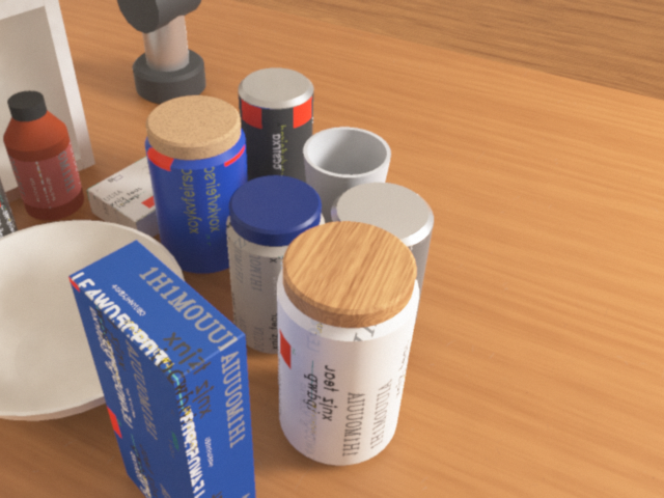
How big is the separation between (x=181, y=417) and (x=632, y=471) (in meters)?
0.330

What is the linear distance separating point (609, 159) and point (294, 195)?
422 millimetres

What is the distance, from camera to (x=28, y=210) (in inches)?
25.82

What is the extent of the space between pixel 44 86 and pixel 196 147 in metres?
0.263

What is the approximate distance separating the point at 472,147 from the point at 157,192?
362 millimetres

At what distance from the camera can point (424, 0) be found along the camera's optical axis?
8.928ft

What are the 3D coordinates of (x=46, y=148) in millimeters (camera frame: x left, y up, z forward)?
(248, 87, 609)

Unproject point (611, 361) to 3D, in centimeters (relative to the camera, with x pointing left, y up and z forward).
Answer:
(-21.7, -8.7, 56.1)

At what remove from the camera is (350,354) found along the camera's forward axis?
1.307ft

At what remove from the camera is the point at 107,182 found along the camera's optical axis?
65.7 centimetres

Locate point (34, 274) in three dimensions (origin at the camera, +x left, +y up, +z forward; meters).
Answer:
(0.242, -0.021, 0.571)

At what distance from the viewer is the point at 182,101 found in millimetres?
565

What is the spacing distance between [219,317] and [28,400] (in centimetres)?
25.3

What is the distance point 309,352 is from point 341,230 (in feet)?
0.248

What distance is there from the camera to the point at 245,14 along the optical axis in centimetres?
99.7

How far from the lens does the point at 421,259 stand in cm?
51.5

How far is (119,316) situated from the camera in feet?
1.067

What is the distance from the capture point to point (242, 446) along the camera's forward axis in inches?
14.78
